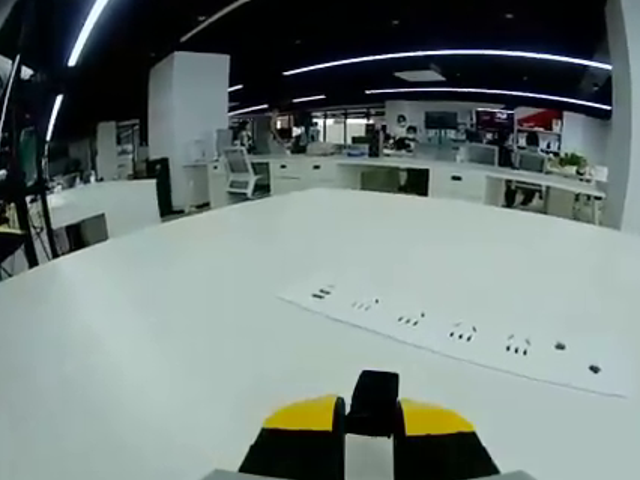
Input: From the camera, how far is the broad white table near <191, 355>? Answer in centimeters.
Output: 20.6 cm
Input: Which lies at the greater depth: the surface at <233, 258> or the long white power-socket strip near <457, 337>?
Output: the surface at <233, 258>
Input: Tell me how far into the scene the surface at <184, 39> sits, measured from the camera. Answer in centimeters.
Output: 351.2 cm
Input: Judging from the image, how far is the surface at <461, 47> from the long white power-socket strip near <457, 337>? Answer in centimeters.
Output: 468.4 cm
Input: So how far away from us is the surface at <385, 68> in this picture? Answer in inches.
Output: 184.4 in
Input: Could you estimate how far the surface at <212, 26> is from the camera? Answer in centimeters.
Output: 340.1 cm
